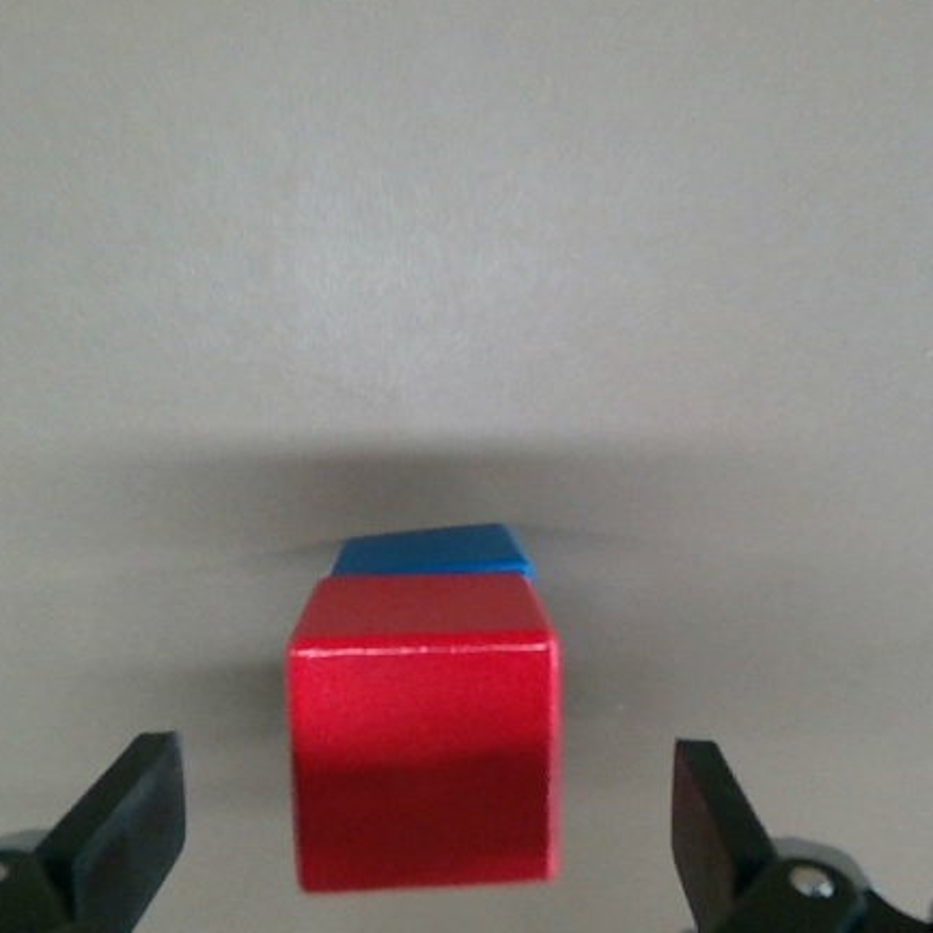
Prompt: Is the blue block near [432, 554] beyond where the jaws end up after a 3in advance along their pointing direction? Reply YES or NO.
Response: NO

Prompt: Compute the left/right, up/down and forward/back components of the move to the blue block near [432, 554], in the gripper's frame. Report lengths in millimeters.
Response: left: 4; up: 28; forward: 56

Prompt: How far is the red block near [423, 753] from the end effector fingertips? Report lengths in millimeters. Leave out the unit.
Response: 14

